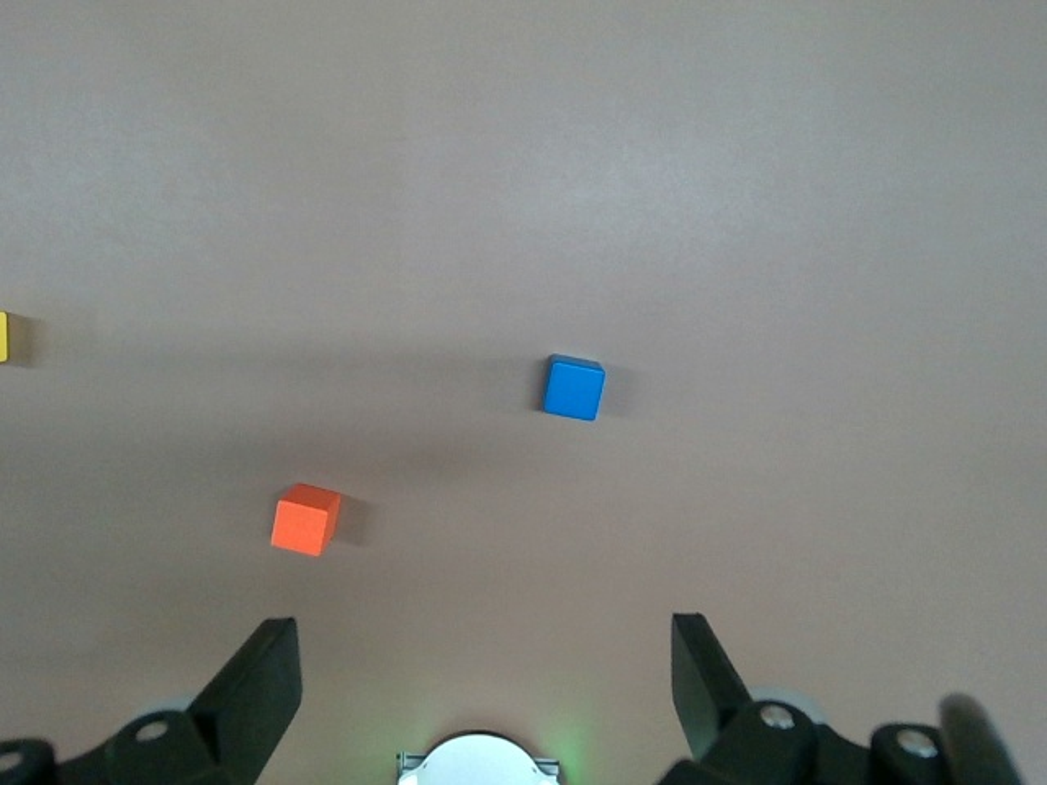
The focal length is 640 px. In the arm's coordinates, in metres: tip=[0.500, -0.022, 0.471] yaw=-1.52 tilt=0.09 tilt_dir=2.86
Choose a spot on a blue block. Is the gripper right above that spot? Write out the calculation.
Blue block: pixel (573, 391)
Going straight down, the gripper lands at: (525, 359)
Gap right in the image ≈ 0.046 m
Gap up in the image ≈ -0.024 m
Image right, in the arm's axes = (cos(yaw), sin(yaw)) = (cos(-1.52), sin(-1.52)) = (0.051, -0.999)
Image up, in the arm's axes = (-sin(yaw), cos(yaw)) = (0.999, 0.051)
Move = gap right * image right + gap up * image up = 0.046 * (0.051, -0.999) + (-0.024) * (0.999, 0.051) = (-0.022, -0.047) m
New position = tip + move = (0.500, -0.022) + (-0.022, -0.047) = (0.478, -0.069) m
Distance to move = sqrt((-0.022)^2 + (-0.047)^2) = 0.052 m
Lined up (within 0.02 m)? 0.052 >= 0.02, so no
